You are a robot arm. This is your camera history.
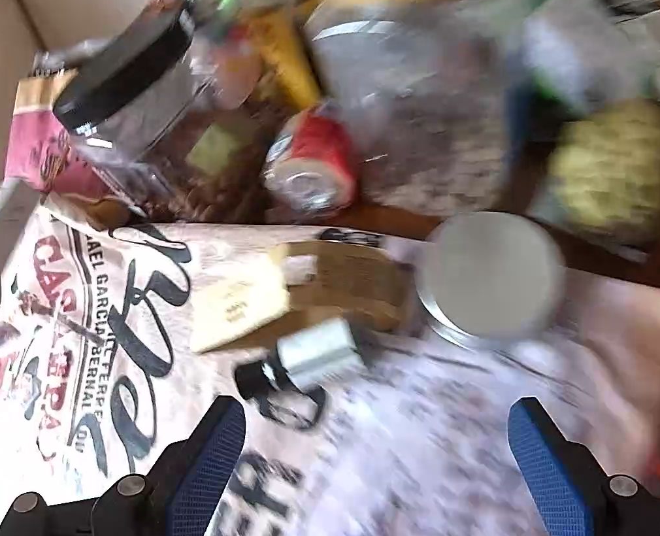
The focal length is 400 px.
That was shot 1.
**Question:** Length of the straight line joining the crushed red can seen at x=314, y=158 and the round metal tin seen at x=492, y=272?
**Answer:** 116 mm

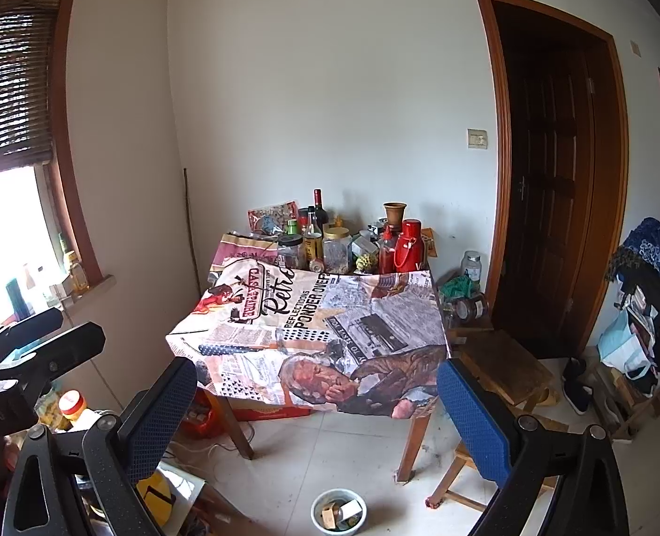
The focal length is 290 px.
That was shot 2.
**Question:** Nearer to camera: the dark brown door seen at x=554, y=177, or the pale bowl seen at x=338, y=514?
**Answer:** The pale bowl

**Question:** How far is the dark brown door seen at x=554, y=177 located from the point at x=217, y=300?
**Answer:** 2092 mm

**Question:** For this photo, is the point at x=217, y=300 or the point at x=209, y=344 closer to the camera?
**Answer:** The point at x=209, y=344

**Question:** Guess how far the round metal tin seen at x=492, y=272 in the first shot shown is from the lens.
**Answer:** 176 mm

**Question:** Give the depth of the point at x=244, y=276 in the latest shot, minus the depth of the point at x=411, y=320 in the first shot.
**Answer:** 783 mm

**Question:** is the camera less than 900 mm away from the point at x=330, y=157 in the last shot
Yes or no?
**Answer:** No

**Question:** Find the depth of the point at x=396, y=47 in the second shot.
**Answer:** 919 mm

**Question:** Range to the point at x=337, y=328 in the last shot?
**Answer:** 742 mm

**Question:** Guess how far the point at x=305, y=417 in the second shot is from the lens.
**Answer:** 1263 mm

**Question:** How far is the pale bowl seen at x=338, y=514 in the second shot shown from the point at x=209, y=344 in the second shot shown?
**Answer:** 709 mm

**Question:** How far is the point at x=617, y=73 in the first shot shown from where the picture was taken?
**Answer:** 185 mm

